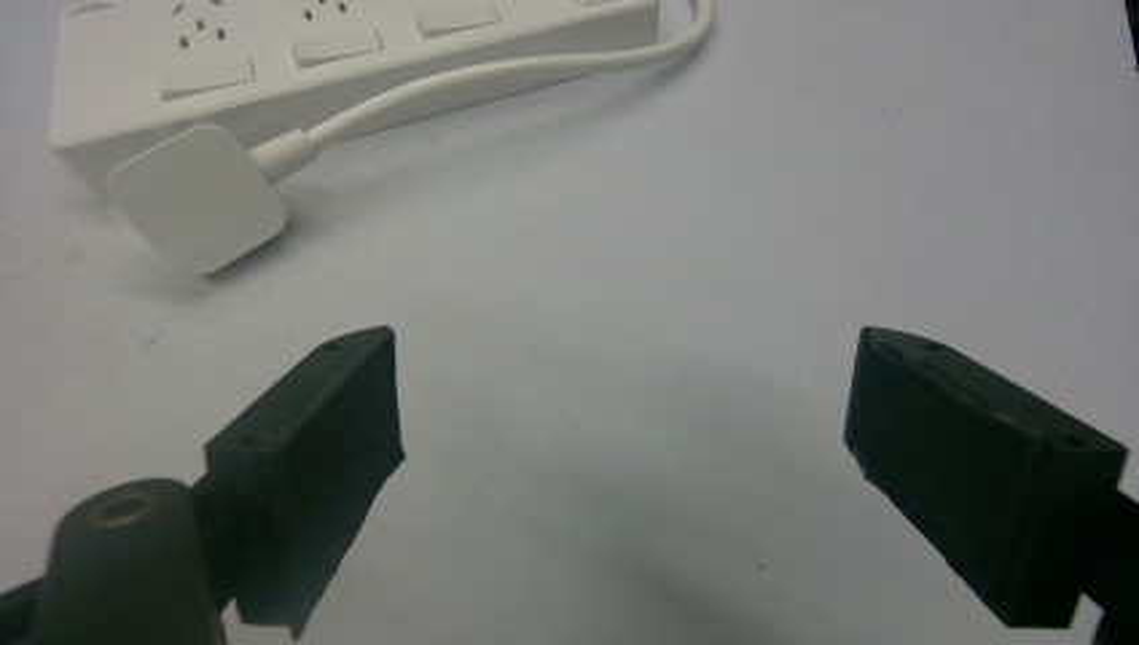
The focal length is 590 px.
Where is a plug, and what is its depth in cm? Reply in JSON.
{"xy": [194, 194], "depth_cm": 16.5}
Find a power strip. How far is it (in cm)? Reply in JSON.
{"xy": [253, 65], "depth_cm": 20.0}
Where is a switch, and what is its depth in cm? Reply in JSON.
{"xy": [318, 49], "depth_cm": 20.1}
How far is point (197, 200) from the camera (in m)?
0.166
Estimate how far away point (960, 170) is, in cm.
20.5
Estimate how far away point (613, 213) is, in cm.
19.4
